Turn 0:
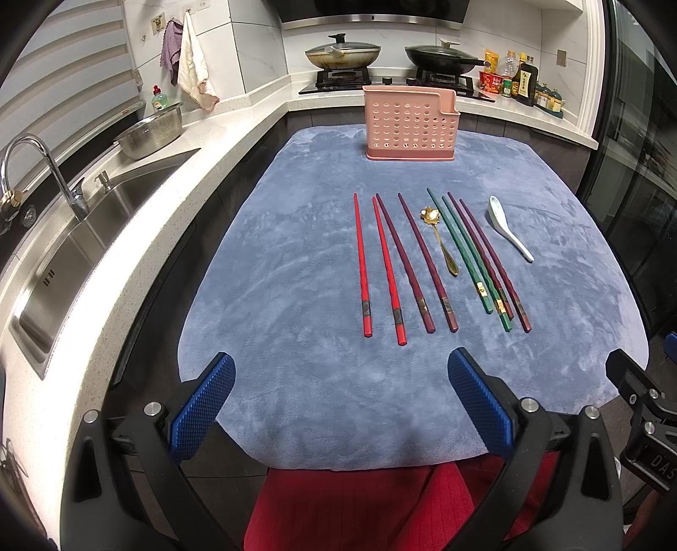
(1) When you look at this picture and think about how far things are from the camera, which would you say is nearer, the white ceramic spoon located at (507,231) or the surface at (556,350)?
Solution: The surface at (556,350) is closest.
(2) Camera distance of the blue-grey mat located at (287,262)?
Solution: Depth: 324mm.
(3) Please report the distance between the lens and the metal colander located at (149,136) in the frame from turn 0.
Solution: Approximately 551mm.
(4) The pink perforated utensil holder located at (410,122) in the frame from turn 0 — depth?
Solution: About 410mm from the camera.
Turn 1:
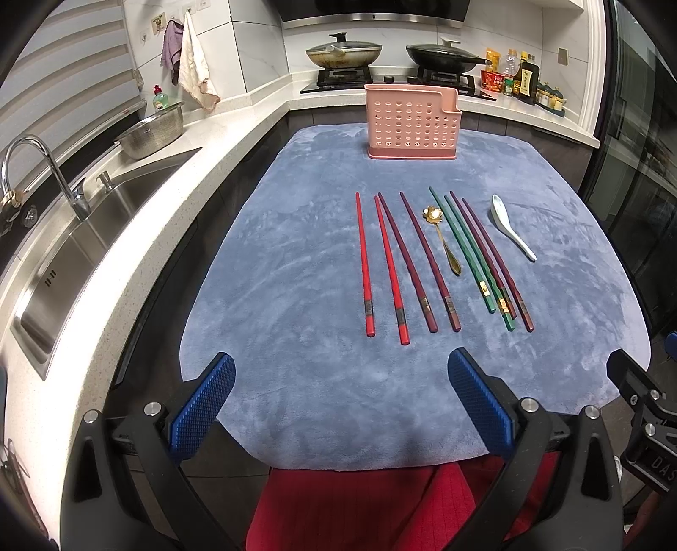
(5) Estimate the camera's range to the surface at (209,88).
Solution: Maybe 649mm.
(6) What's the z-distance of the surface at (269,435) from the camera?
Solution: Approximately 197mm.
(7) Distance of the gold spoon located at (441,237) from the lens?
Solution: Approximately 325mm.
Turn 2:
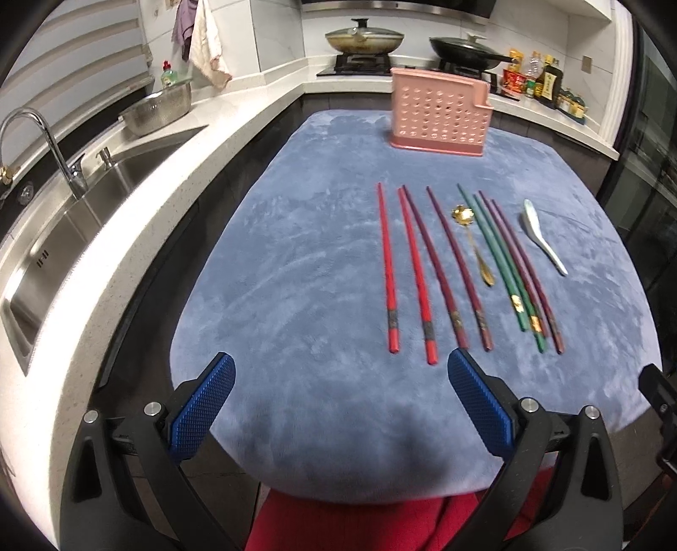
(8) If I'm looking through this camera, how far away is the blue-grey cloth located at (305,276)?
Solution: The camera is 265mm from the blue-grey cloth located at (305,276).
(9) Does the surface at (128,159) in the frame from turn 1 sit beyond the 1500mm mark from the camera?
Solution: no
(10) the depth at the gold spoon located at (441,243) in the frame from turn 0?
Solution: The camera is 322mm from the gold spoon located at (441,243) in the frame from turn 0.
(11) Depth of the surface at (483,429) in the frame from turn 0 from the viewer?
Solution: Roughly 69mm.
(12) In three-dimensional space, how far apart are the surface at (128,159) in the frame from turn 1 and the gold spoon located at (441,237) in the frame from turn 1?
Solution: Around 1003mm, point to point.
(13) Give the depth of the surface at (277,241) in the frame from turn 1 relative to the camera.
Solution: Looks like 352mm.
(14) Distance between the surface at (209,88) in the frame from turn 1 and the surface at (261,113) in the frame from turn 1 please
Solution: Estimated: 281mm.
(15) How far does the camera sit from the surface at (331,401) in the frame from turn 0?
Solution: Estimated at 215mm.
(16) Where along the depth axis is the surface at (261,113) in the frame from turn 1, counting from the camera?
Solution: Depth: 637mm.
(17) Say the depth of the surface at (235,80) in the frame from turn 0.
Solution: The camera is 667mm from the surface at (235,80) in the frame from turn 0.
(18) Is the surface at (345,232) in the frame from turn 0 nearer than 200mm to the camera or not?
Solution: no
